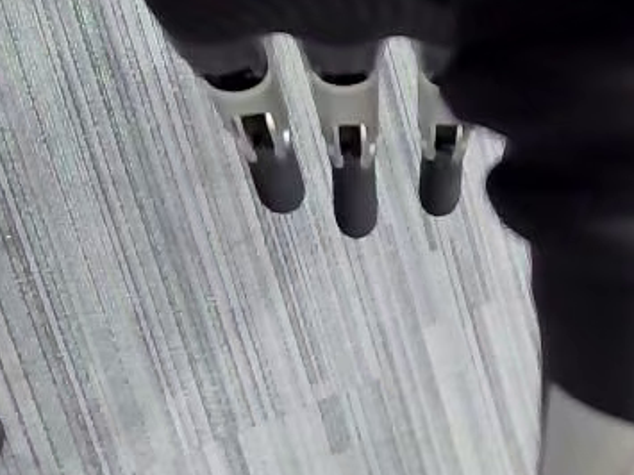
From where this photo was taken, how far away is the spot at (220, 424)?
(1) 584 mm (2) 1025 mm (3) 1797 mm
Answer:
(1) 584 mm
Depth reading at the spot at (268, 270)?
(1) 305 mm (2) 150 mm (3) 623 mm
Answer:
(3) 623 mm
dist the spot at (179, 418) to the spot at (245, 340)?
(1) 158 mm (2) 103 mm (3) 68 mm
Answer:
(2) 103 mm
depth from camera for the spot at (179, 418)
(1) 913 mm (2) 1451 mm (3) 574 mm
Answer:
(3) 574 mm
